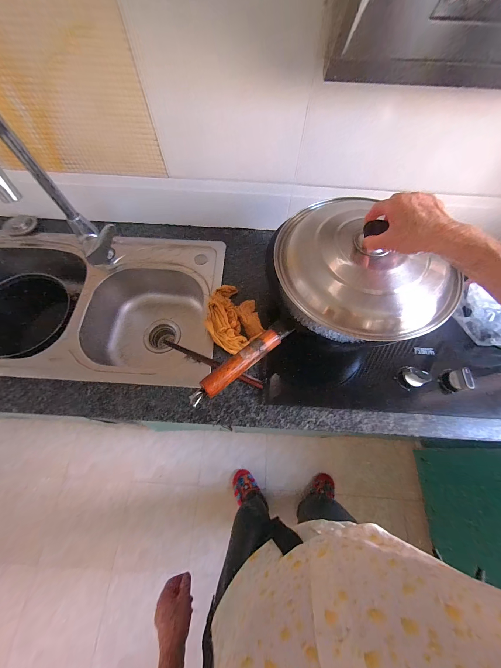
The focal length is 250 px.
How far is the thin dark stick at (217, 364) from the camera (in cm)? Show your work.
Edges: (163, 341), (263, 387)
True span ≈ 24.9 cm
Apparent span = √((263 − 163)² + (387 − 341)²) = 110 px
Depth = focal length × true span / apparent span = 250 × 24.9 / 110 = 56.6 cm
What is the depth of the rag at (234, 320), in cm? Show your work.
Edges: (213, 292), (251, 340)
True span ≈ 14.9 cm
Apparent span = √((251 − 213)² + (340 − 292)²) = 61 px
Depth = focal length × true span / apparent span = 250 × 14.9 / 61 = 61.1 cm
